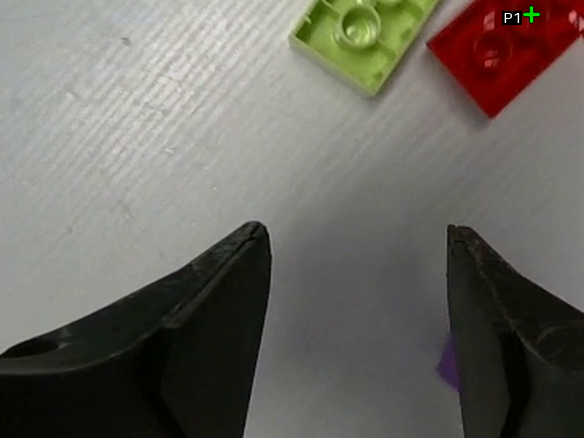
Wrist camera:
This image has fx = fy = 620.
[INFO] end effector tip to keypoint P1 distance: 3.9 inches
